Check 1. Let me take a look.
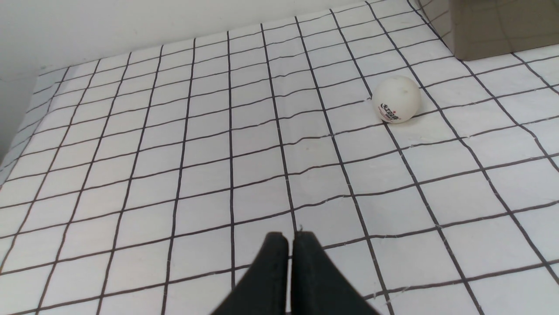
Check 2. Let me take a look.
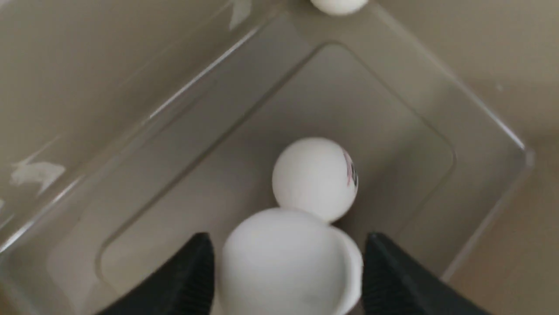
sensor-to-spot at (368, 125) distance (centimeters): 21.1
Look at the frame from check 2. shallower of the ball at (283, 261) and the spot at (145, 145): ball at (283, 261)
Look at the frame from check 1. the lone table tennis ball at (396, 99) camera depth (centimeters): 32.0
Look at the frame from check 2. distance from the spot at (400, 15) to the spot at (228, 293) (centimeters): 18.8
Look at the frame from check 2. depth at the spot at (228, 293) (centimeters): 10.2
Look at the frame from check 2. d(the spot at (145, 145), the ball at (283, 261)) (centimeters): 11.9
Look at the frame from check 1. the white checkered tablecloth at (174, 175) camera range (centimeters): 34.8
